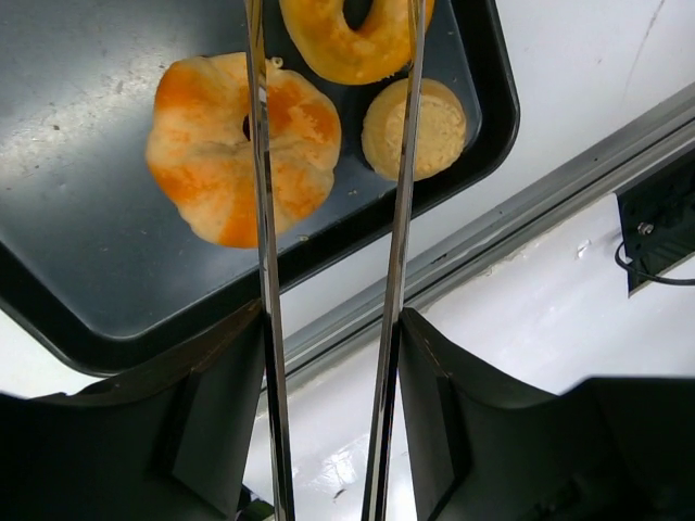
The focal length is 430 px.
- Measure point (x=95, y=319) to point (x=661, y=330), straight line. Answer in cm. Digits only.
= 54.4
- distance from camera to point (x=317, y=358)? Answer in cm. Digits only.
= 34.8
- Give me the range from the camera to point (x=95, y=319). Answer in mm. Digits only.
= 285
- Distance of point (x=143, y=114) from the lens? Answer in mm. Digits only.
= 242
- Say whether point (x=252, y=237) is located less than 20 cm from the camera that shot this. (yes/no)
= no
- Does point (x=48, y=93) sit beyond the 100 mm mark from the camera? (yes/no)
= yes
